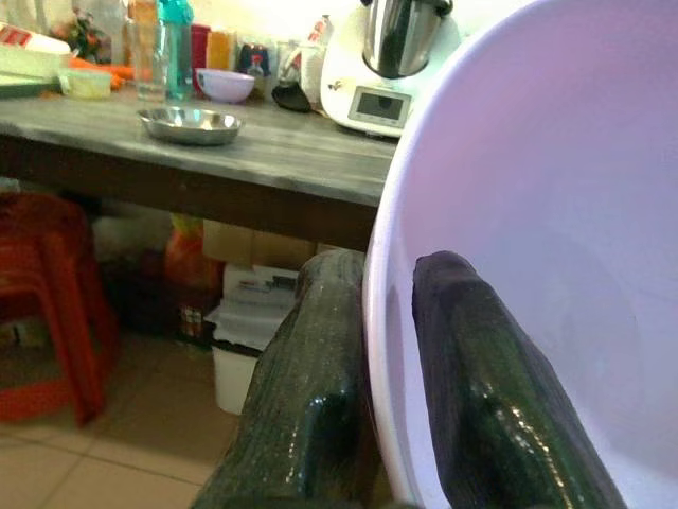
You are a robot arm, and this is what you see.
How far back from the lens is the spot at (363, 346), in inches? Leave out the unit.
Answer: 2.8
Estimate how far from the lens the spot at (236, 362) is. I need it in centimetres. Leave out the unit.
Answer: 101.9
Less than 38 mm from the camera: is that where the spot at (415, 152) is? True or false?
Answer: False
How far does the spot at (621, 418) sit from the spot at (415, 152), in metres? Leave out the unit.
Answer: 0.104
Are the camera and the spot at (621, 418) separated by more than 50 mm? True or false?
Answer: True
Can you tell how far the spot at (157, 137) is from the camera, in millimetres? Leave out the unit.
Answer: 627
